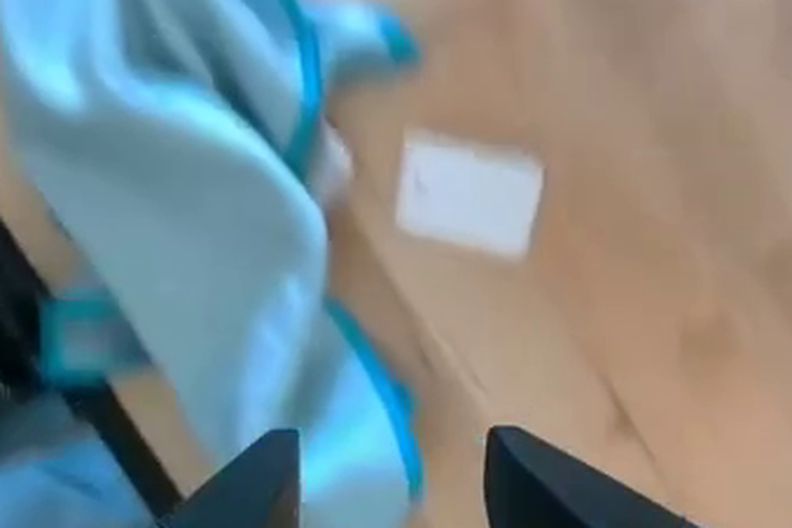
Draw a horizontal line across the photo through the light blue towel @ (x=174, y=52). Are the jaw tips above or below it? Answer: below
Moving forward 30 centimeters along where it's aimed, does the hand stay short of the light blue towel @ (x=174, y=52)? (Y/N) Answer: N
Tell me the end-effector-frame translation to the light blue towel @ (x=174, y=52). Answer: 6.9 centimeters left, then 5.6 centimeters up, then 18.3 centimeters forward
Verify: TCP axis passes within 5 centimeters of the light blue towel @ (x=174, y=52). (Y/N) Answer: N
